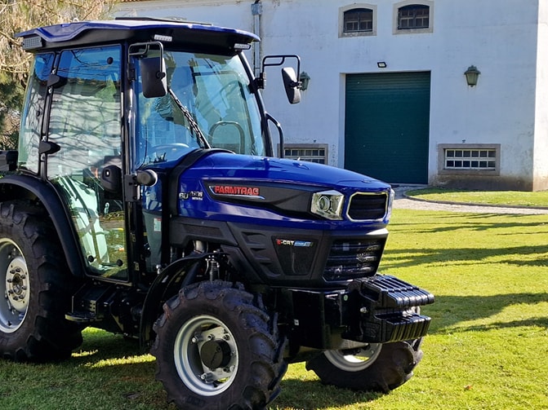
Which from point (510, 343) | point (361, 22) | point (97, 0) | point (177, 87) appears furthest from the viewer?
point (361, 22)

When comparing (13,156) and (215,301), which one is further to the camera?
(13,156)

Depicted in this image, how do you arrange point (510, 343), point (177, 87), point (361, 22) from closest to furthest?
point (177, 87) → point (510, 343) → point (361, 22)

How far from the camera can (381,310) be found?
17.4 feet

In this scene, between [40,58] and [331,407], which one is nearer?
[331,407]

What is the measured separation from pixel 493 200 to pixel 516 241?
30.7ft

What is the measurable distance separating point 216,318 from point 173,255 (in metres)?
0.84

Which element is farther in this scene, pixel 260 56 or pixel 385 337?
pixel 260 56

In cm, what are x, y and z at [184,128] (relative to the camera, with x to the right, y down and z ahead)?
(-61, -52, 605)

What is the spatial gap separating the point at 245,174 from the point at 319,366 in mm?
1585

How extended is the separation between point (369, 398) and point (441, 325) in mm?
2527

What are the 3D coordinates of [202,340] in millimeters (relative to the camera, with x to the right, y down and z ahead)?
(-433, 816, 5400)

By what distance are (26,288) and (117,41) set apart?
6.63 feet

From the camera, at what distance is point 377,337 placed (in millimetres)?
5279

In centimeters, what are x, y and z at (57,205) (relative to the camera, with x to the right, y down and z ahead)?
(-157, 0, 646)

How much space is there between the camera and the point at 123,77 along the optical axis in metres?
6.02

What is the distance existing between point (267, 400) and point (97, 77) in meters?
2.66

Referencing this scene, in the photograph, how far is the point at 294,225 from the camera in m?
5.32

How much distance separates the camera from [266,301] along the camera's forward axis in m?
5.50

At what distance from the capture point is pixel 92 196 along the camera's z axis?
6.34 meters

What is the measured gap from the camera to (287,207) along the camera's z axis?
5318 mm

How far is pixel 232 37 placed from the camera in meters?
6.36

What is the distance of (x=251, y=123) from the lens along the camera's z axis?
6.48 m
